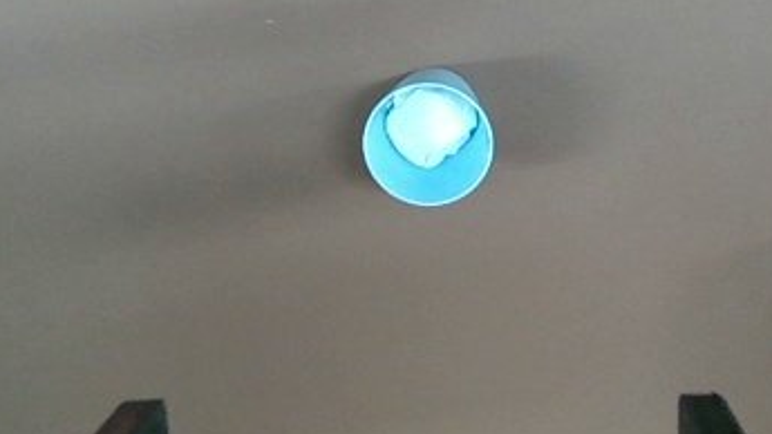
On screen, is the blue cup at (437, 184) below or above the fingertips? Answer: above
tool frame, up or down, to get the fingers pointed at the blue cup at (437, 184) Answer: down
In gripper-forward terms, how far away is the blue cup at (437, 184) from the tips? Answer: 37.8cm
